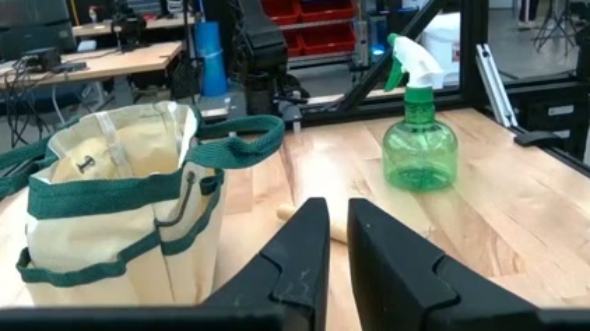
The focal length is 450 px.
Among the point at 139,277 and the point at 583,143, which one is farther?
the point at 583,143

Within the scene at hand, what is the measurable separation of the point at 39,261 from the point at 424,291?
25.9 cm

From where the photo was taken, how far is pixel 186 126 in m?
0.362

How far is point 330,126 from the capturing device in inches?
29.58

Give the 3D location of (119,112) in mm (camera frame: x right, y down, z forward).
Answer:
(-163, -50, 420)

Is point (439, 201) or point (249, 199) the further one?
point (249, 199)

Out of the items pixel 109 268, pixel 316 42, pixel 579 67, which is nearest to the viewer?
pixel 109 268

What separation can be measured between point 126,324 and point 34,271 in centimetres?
26.8

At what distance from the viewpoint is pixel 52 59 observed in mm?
2052

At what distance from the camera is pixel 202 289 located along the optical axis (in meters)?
0.335

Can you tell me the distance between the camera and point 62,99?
2802mm

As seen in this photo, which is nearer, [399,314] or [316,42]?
[399,314]

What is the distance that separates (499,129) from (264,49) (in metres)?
0.377

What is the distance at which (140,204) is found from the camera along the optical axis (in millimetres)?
266

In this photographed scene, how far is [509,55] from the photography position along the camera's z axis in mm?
4539

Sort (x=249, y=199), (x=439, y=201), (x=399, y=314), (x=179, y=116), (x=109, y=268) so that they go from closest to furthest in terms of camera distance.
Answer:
(x=399, y=314) < (x=109, y=268) < (x=179, y=116) < (x=439, y=201) < (x=249, y=199)

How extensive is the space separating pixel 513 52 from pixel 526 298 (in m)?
4.953

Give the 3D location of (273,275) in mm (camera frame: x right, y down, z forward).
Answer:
(-3, 16, 69)

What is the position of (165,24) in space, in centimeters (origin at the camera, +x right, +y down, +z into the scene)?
(-116.0, -126.7, 400.3)

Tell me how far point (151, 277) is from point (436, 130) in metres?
0.344

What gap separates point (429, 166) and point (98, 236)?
35.4 cm

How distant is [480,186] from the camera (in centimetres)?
51.2

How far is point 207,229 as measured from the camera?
12.86 inches
